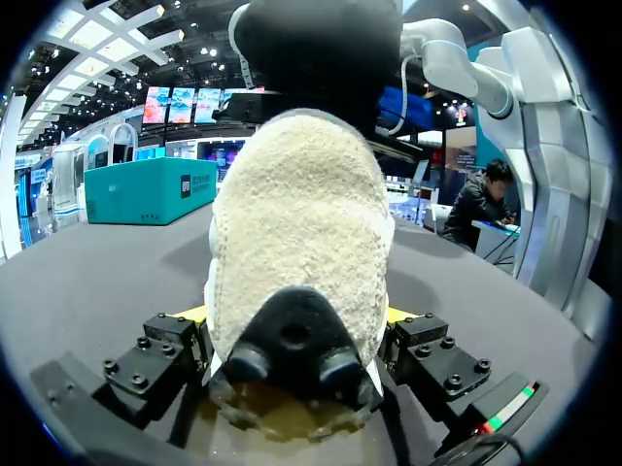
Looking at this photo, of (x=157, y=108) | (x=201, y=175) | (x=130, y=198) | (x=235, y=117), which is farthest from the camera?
(x=157, y=108)

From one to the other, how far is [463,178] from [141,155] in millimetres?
8432

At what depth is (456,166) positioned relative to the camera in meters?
3.810

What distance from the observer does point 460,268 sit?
0.241 m

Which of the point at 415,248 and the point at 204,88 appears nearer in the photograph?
the point at 415,248

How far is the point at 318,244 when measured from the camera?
5.8 centimetres

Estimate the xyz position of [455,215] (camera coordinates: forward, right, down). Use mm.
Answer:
(1225, 1119, -129)

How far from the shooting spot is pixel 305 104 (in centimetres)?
10.2

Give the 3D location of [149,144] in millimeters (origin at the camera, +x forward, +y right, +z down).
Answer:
(4132, -4339, -2470)

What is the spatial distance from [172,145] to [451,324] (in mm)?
6157

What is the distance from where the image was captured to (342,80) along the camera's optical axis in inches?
3.09

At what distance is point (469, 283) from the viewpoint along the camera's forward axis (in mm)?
195

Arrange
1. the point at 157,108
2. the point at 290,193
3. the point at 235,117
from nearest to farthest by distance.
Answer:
the point at 290,193 → the point at 235,117 → the point at 157,108

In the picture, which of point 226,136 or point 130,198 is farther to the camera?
point 226,136

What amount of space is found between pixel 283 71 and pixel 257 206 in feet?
0.240

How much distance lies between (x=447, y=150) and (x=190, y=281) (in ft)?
18.689

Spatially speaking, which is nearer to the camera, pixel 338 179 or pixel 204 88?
pixel 338 179

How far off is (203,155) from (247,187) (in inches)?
224.90

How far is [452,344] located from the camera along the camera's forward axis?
0.177 feet

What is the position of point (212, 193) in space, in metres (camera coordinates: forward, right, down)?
(0.638, -0.311, -0.131)

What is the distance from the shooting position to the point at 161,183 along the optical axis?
0.326 meters

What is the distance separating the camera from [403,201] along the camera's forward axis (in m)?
2.433
